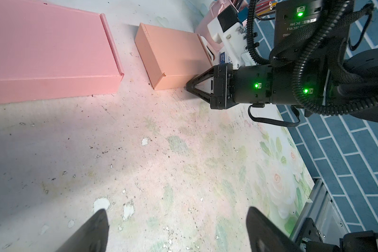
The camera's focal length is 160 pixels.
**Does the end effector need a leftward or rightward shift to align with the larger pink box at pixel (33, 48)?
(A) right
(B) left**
(B) left

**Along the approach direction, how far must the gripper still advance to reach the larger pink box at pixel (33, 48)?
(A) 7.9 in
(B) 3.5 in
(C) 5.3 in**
(C) 5.3 in

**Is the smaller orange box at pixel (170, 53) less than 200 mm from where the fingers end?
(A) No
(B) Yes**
(A) No

